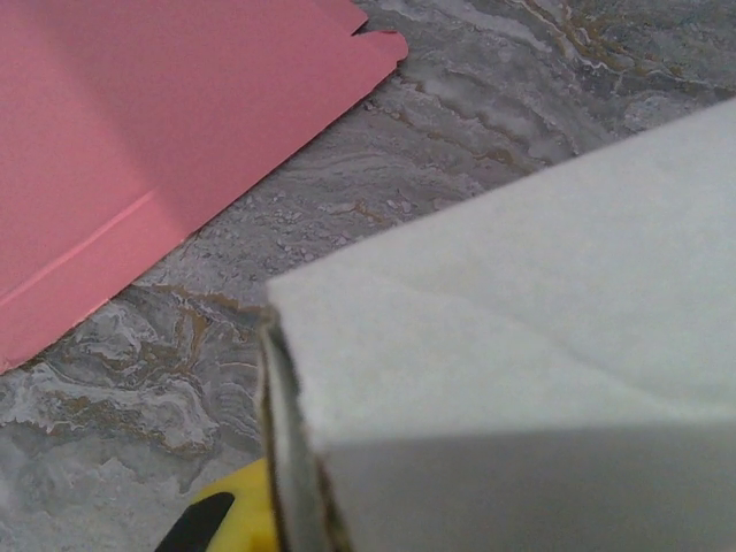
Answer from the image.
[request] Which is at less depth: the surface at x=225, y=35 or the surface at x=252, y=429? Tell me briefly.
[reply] The surface at x=252, y=429 is the nearer one.
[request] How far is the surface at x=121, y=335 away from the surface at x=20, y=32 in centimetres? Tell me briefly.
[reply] Estimated: 15.5 cm.
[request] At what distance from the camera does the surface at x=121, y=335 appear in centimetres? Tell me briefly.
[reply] The camera is 17.1 cm from the surface at x=121, y=335.
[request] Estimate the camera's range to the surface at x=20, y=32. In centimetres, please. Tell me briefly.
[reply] The surface at x=20, y=32 sits about 20.7 cm away.
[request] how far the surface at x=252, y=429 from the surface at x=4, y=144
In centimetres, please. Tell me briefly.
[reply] Around 16.6 cm.
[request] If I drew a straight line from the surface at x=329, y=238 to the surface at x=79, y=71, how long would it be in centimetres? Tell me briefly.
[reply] Approximately 14.1 cm.
